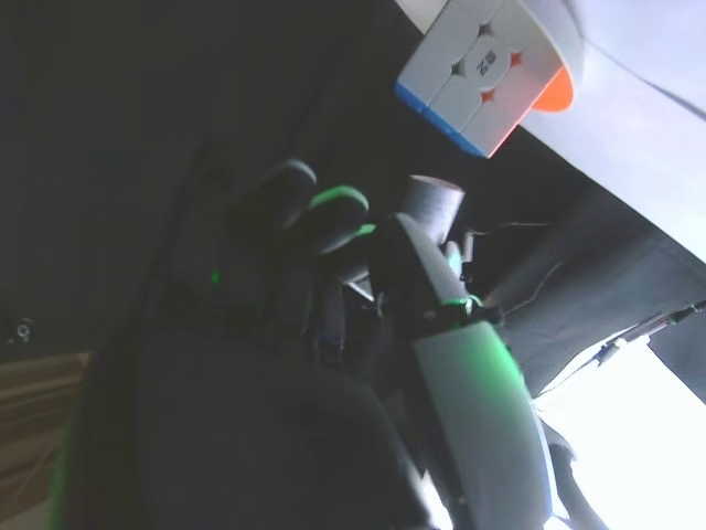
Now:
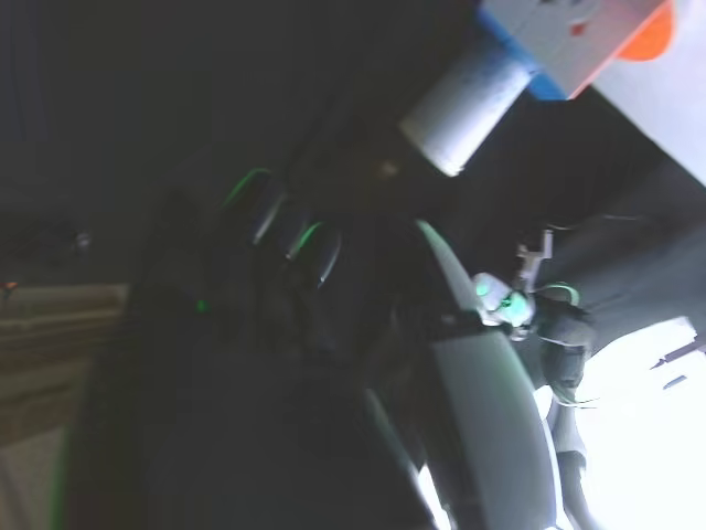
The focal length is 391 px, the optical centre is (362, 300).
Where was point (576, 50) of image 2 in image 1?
[489, 114]
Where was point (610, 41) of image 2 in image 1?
[517, 105]
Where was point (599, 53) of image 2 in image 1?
[510, 116]
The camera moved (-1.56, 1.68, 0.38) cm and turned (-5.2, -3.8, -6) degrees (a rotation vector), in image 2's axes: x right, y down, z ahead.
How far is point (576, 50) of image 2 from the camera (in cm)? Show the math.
Match in image 1: (489, 114)
Lens distortion: too large to triangulate
Depth ≈ 19.2 cm
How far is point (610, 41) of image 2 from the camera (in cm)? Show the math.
Match in image 1: (517, 105)
Lens distortion: too large to triangulate
Depth ≈ 19.0 cm
